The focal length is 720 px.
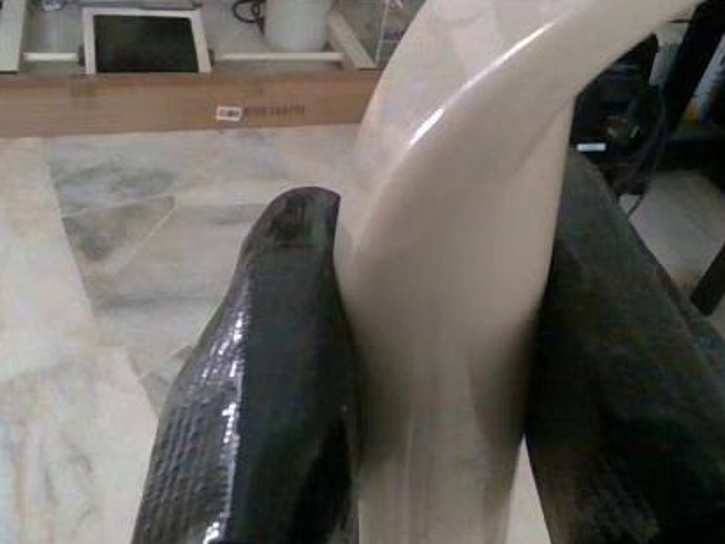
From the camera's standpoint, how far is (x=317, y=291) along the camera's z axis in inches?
2.61

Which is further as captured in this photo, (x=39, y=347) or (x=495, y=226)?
(x=39, y=347)

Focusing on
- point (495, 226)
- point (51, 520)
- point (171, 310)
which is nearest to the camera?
point (495, 226)

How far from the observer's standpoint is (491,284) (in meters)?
0.062

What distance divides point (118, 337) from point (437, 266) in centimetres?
96.3

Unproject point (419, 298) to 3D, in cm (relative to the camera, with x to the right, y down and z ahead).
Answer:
(0.5, 0.2, 6.3)

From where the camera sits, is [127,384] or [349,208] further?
[127,384]

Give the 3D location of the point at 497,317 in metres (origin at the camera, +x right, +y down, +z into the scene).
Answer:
(0.012, 0.004, 0.065)

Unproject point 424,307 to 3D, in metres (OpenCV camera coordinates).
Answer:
(0.006, 0.003, 0.063)

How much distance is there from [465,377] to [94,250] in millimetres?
1081

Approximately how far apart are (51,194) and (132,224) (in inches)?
5.95

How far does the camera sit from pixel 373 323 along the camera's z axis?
6.6 centimetres

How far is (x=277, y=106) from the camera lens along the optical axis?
1.372 metres

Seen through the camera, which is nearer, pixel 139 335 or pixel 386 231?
pixel 386 231

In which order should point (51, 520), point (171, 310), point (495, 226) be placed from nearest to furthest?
point (495, 226) < point (51, 520) < point (171, 310)

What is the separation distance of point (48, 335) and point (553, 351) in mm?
980

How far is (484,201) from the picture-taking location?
57 millimetres

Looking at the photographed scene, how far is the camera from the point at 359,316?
0.218 feet

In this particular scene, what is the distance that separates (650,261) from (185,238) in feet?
3.588

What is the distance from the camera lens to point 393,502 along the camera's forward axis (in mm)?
85

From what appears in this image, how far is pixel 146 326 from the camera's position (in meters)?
0.979

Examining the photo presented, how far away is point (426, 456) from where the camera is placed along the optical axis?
0.078 metres
